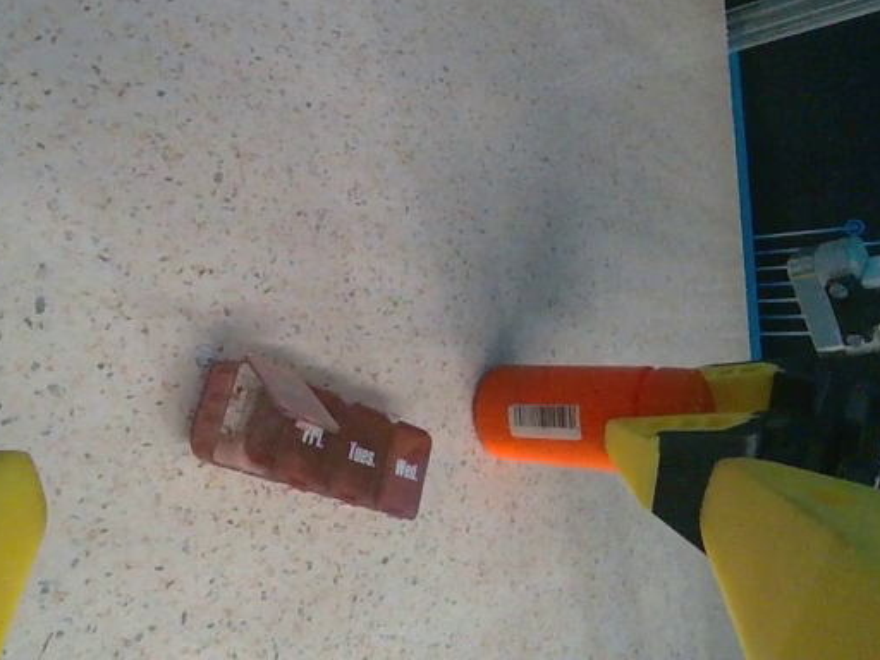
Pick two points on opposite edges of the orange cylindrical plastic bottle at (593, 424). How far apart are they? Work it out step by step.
Physical span: about 5.1 cm
Edges: (593, 366), (593, 468)
Apparent span = 468 - 366 = 102 px
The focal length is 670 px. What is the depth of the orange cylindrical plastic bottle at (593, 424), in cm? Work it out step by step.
Distance from the camera = focal length * physical span / apparent span = 670 * 5.1 / 102 = 33.5 cm
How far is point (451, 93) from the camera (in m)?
0.386
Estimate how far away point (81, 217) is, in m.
0.232
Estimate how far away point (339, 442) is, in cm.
27.2
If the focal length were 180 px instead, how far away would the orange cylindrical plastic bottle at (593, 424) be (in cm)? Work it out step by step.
Distance from the camera = focal length * physical span / apparent span = 180 * 5.1 / 102 = 9.0 cm
